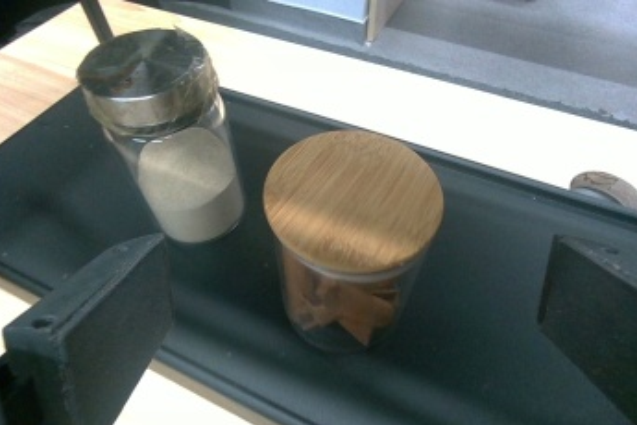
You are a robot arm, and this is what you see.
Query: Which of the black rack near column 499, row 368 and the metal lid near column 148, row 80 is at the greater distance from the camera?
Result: the black rack
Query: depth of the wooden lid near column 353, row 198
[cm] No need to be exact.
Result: approx. 15 cm
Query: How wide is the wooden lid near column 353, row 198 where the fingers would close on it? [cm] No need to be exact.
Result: approx. 7 cm
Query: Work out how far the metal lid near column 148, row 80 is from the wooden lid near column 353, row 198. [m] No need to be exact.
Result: approx. 0.10 m
